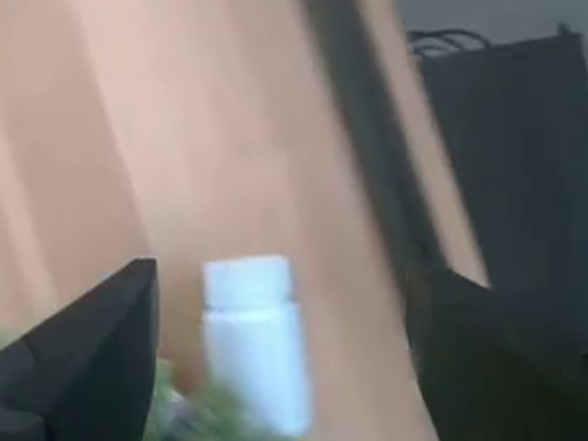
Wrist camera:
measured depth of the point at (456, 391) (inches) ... 3.7
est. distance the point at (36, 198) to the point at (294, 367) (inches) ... 5.5
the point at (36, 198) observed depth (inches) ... 11.0
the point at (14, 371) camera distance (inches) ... 2.5
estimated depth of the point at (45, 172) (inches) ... 11.0
